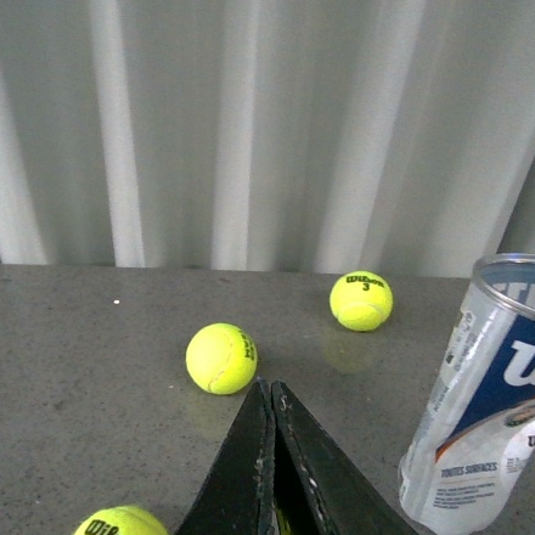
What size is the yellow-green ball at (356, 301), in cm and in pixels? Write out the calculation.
True span ≈ 6.8 cm
Endpoints: (330, 301), (392, 301)
Apparent span = 392 - 330 = 62 px
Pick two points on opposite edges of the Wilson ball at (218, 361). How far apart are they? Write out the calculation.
True span ≈ 6.5 cm
Endpoints: (196, 383), (246, 334)
Apparent span = √((246 - 196)² + (383 - 334)²) = 70 px
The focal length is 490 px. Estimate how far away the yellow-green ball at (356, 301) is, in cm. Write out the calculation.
Distance from the camera = focal length · true span / apparent span = 490 · 6.8 / 62 = 53.7 cm
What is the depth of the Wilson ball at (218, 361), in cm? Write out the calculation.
Distance from the camera = focal length · true span / apparent span = 490 · 6.5 / 70 = 45.5 cm
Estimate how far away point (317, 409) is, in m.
0.464
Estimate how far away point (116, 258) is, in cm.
67.2
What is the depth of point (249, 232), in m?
0.629
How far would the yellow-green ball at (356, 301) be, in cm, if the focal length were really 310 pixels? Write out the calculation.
Distance from the camera = focal length · true span / apparent span = 310 · 6.8 / 62 = 34.0 cm
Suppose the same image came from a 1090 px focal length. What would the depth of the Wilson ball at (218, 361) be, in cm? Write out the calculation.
Distance from the camera = focal length · true span / apparent span = 1090 · 6.5 / 70 = 101.2 cm
